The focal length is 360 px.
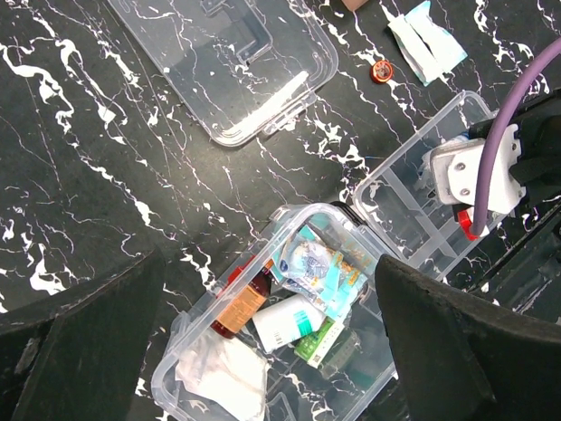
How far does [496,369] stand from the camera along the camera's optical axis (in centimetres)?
6.8

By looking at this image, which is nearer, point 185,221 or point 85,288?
point 85,288

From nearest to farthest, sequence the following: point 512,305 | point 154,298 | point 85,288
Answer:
point 85,288 → point 154,298 → point 512,305

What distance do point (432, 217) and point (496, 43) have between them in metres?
0.241

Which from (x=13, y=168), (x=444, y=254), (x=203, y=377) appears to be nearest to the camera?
(x=203, y=377)

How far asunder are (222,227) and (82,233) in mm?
148

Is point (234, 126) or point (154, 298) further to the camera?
point (234, 126)

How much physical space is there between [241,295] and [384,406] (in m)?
0.258

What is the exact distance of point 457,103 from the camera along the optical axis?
45.3 cm

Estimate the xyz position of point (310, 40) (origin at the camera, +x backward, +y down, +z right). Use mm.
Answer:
(-412, -197, 35)

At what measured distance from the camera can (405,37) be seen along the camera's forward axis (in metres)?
0.427

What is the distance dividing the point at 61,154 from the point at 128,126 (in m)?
0.074

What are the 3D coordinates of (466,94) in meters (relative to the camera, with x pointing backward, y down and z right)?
(-0.456, -0.148, 0.237)

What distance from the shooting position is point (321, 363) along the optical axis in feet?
1.412

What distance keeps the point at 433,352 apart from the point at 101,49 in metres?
0.413

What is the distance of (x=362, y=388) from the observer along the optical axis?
17.44 inches

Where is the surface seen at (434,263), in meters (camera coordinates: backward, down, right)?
(-0.455, 0.067, 0.197)

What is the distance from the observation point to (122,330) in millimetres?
107

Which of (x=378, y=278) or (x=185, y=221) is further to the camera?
(x=185, y=221)

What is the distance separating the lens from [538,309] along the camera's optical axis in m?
0.492

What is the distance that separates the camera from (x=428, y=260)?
1.488 feet

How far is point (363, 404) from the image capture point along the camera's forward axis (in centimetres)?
31.2

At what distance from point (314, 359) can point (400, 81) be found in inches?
13.55
